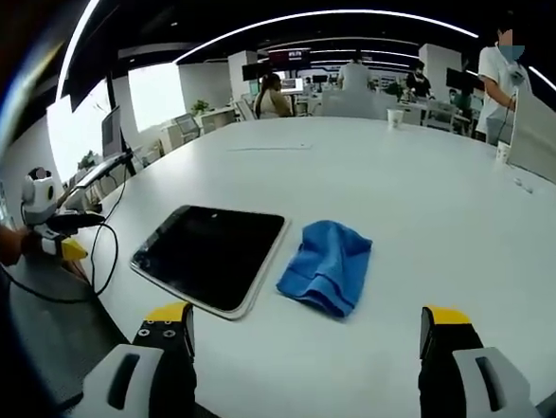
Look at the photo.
<question>Quick one: depth of the cloth at 327,265 (centimeters)?</question>
<answer>18.1</answer>
<question>Work out how far point 304,104 is from the camera's viewpoint. (Unit: centimeters)</question>
<answer>337.4</answer>
<question>What's the z-distance of point 314,284 from the camera (centimeters)?</question>
<answer>16.6</answer>
<question>Estimate depth: point 247,51. (Unit: centimeters)</question>
<answer>441.6</answer>
<question>What's the camera depth reading for point 266,318 (centimeters)?</question>
<answer>16.9</answer>
<question>Can you tell how far point 295,354 is from the camera (centimeters)?</question>
<answer>13.6</answer>
<question>Are the camera and point 228,355 separated by more than 9 centimetres?</question>
<answer>yes</answer>
